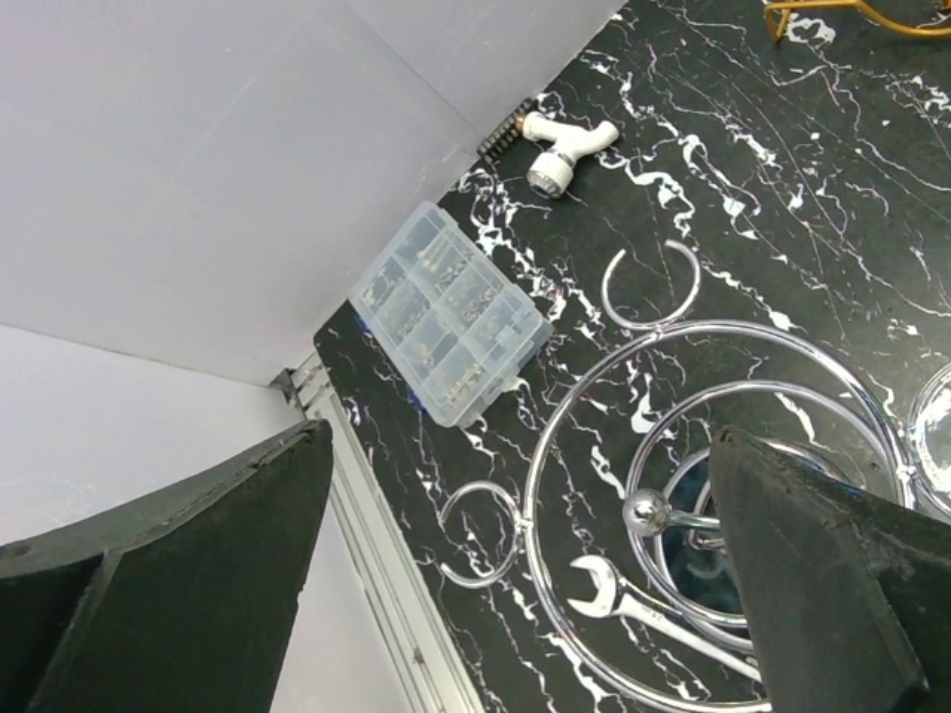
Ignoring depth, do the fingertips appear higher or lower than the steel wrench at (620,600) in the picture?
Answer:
Higher
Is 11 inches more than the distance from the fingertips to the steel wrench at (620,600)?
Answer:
No
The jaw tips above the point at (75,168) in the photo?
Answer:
No
